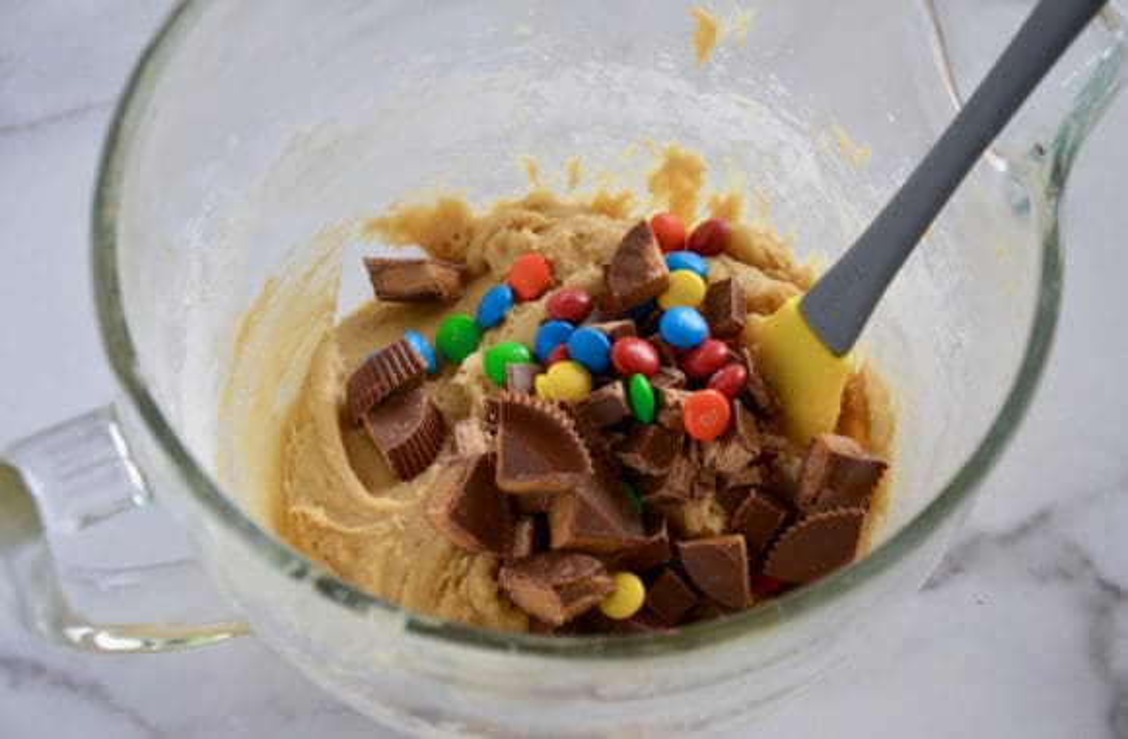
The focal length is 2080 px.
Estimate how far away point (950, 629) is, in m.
0.60
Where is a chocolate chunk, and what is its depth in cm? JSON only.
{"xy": [555, 584], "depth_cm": 52.1}
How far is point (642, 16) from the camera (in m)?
0.61
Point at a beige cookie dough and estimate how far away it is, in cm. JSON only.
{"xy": [345, 457], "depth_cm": 57.3}
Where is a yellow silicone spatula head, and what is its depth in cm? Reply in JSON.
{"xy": [800, 372], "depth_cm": 56.5}
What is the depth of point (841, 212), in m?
0.61
